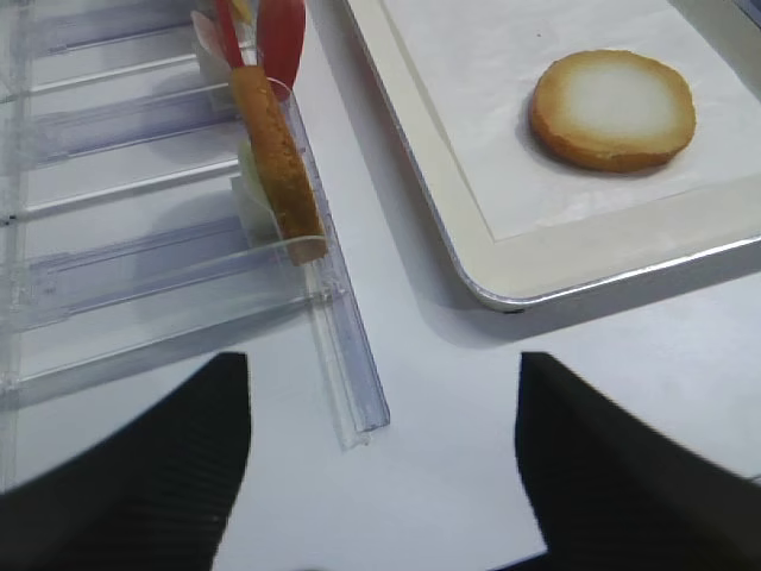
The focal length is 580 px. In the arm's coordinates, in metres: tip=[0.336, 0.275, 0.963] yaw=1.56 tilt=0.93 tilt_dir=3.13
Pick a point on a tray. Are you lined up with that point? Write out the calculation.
Tray: pixel (545, 264)
Where the gripper would land if it went straight down: (384, 513)
Gap right in the picture ≈ 0.090 m
Gap up in the picture ≈ 0.123 m
Picture right, in the arm's axes = (cos(yaw), sin(yaw)) = (cos(1.56), sin(1.56)) = (0.011, 1.000)
Picture up, in the arm's axes = (-sin(yaw), cos(yaw)) = (-1.000, 0.011)
Move = gap right × picture right + gap up × picture up = 0.090 × (0.011, 1.000) + 0.123 × (-1.000, 0.011) = (-0.122, 0.091) m
New position = tip + move = (0.336, 0.275) + (-0.122, 0.091) = (0.214, 0.366) m
Length of the move = √((-0.122)² + 0.091²) = 0.152 m
Lined up (within 0.02 m)? 0.152 ≥ 0.02, so no
